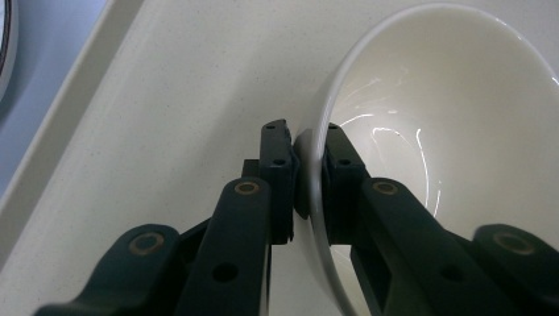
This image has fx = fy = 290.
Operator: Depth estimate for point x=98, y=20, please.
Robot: 12.5 centimeters
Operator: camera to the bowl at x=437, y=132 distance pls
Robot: 14.4 centimeters
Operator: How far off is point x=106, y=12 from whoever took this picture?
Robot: 12.5 centimeters
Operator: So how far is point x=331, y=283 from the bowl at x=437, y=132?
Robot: 10.4 centimeters
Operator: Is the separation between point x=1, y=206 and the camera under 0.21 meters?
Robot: yes
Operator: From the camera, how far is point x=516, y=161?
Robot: 12.5 centimeters
